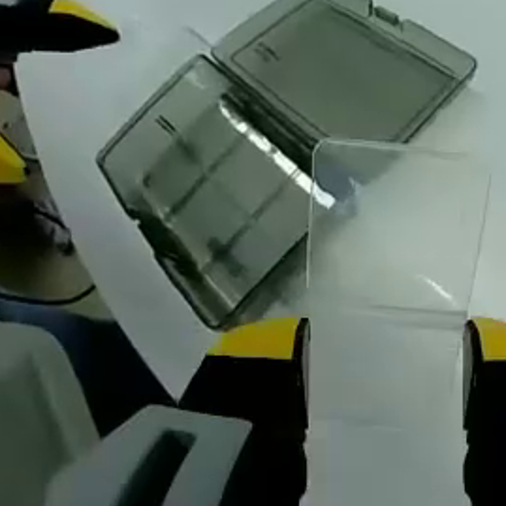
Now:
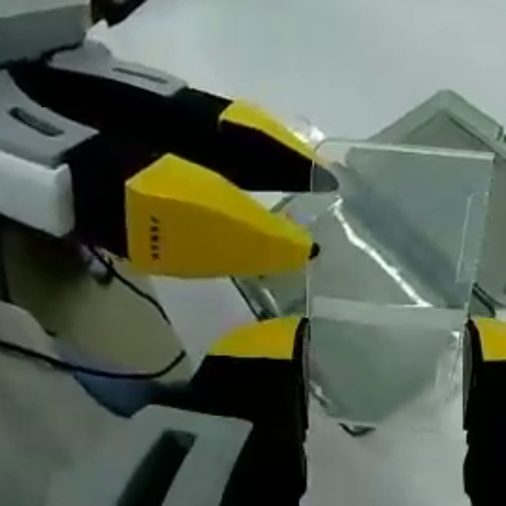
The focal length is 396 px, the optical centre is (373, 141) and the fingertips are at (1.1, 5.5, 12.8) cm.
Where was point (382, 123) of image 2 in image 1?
[248, 12]
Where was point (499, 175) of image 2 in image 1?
[374, 52]
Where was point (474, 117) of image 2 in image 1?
out of view
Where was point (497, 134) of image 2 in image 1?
[368, 9]
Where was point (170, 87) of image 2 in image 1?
out of view
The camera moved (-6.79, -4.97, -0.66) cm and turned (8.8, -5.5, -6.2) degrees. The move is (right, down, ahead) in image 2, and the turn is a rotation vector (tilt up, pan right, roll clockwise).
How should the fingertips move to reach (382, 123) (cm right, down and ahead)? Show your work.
In image 1: (248, 12)
Lens distortion: too large to triangulate
Depth by eye ~ 37.4 cm
Right of the camera = (x - centre x) * depth / focal length = (382 - 373) * 37.4 / 396 = 0.8 cm
Down from the camera = (y - centre y) * depth / focal length = (123 - 141) * 37.4 / 396 = -1.7 cm
From the fingertips = (right, down, depth) - fingertips = (0.8, -1.7, 37.4) - (1.1, 5.5, 12.8) = (-0.3, -7.2, 24.6) cm
Between the fingers? no
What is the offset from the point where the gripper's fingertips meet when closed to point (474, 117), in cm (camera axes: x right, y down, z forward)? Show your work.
In image 1: out of view, so can't triangulate
Depth by eye ~ 33.1 cm
Right of the camera ~ 8.7 cm
Down from the camera ~ -2.1 cm
From the fingertips = (right, down, depth) - fingertips = (8.7, -2.1, 33.1) - (1.1, 5.5, 12.8) = (7.6, -7.6, 20.3) cm
Between the fingers? no
